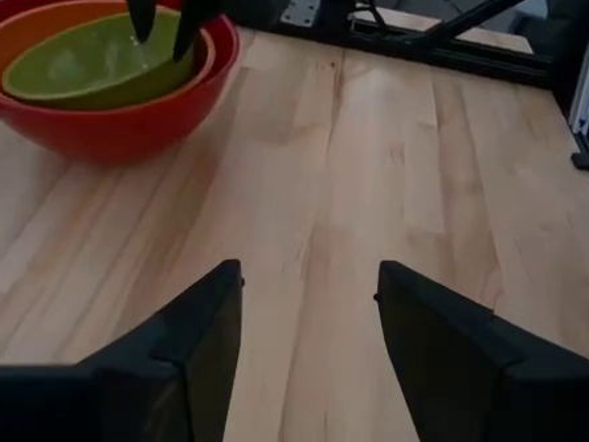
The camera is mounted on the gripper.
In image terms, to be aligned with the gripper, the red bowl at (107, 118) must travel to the right.
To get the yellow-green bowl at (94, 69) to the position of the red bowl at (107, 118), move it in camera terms 0.056 m right, 0.073 m down and 0.104 m back.
